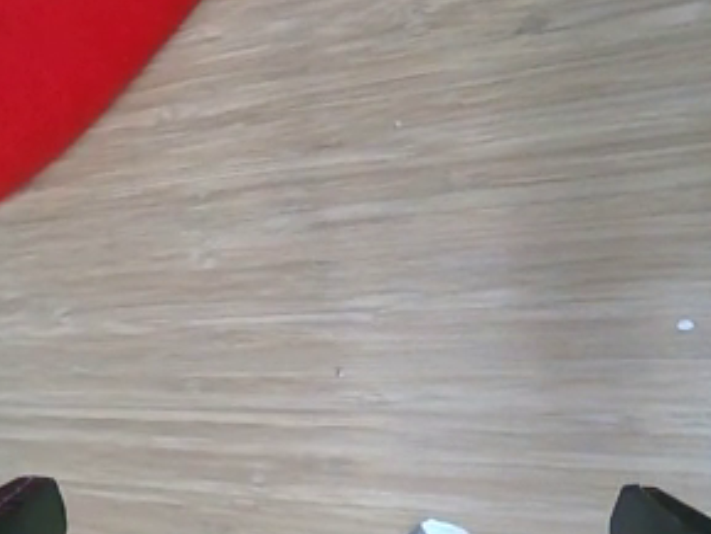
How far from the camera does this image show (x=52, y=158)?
0.36 meters

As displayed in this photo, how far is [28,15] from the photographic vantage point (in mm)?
330

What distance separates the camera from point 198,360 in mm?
347

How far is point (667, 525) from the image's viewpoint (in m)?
0.12

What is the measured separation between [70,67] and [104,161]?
3.6 centimetres

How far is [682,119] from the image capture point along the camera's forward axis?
253 millimetres

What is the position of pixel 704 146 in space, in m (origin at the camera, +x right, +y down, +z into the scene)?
(0.089, -0.030, 0.251)

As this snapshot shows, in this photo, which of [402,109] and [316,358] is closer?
[402,109]

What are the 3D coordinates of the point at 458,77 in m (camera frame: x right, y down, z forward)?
(0.029, -0.053, 0.282)

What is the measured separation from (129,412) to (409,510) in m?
0.12

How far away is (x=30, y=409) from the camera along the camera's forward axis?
398mm

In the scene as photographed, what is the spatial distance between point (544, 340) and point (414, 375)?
4.5 centimetres

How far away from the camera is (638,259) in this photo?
0.865 ft

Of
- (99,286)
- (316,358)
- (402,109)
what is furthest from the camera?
(99,286)

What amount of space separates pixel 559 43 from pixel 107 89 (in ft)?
0.52

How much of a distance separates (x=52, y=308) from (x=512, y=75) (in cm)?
20.7

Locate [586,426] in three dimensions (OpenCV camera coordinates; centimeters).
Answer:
(6.7, 4.7, 27.7)

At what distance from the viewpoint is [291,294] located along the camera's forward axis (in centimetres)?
32.2

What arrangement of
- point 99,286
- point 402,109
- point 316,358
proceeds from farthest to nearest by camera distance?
point 99,286 → point 316,358 → point 402,109

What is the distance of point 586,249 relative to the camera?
0.888 feet

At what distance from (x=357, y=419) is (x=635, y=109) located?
5.13 inches

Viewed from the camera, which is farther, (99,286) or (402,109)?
(99,286)
